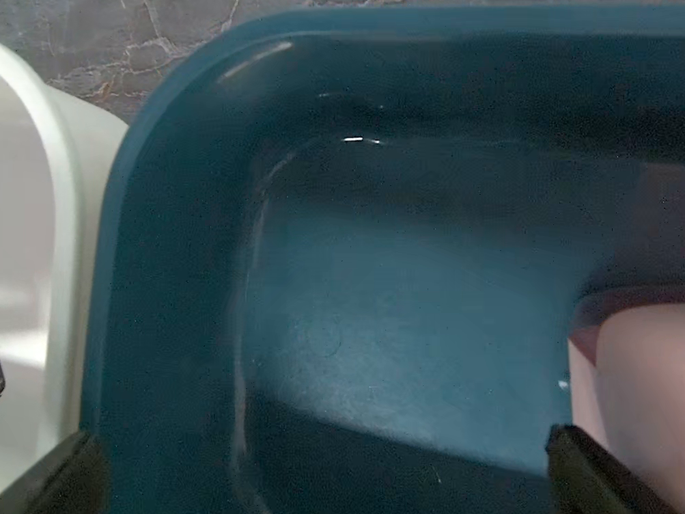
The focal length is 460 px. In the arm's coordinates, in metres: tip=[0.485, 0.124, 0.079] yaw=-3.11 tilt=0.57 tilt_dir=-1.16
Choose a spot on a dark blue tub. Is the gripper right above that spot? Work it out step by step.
Dark blue tub: at (382, 184)
Going straight down, the gripper lands at: (366, 378)
Gap right in the image ≈ 0.005 m
Gap up in the image ≈ 0.063 m
Image right, in the arm's axes = (cos(yaw), sin(yaw)) = (cos(-3.11), sin(-3.11)) = (-1.000, -0.032)
Image up, in the arm's axes = (-sin(yaw), cos(yaw)) = (0.032, -1.000)
Move = gap right · image right + gap up · image up = 0.005 · (-1.000, -0.032) + 0.063 · (0.032, -1.000) = (-0.003, -0.063) m
New position = tip + move = (0.485, 0.124) + (-0.003, -0.063) = (0.482, 0.061) m
Length of the move = √((-0.003)² + (-0.063)²) = 0.063 m
Lined up (within 0.02 m)? 0.063 ≥ 0.02, so no
